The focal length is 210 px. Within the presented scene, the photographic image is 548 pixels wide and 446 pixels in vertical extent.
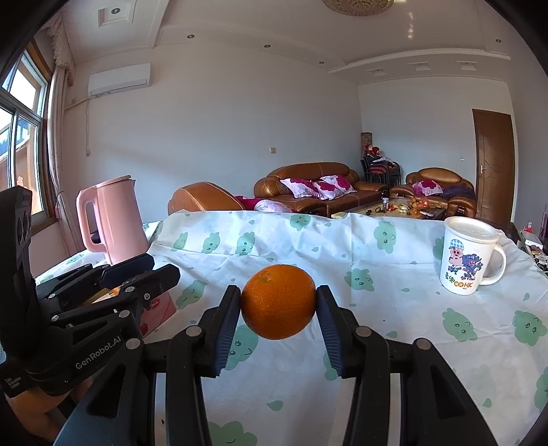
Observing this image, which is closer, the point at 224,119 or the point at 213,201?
the point at 213,201

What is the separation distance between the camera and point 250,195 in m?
2.90

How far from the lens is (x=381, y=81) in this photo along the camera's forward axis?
323.2 centimetres

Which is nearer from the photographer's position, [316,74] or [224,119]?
[224,119]

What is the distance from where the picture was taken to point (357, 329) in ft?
0.25

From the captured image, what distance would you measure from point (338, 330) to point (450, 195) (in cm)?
359.3

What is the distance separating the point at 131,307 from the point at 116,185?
46.0cm

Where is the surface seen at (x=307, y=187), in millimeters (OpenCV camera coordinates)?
(386, -602, 2549)

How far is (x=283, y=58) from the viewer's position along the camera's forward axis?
260.2 cm

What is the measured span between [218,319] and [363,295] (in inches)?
9.11

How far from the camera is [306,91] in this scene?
3031mm

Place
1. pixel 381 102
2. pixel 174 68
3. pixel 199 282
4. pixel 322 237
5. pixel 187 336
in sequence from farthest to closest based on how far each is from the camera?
1. pixel 381 102
2. pixel 174 68
3. pixel 322 237
4. pixel 199 282
5. pixel 187 336

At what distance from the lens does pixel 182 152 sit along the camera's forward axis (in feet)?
7.30

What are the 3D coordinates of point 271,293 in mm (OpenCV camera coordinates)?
(-3, 30, 108)

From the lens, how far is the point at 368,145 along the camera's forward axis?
12.773 feet

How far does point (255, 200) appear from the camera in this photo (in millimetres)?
1821

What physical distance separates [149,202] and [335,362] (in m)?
2.60
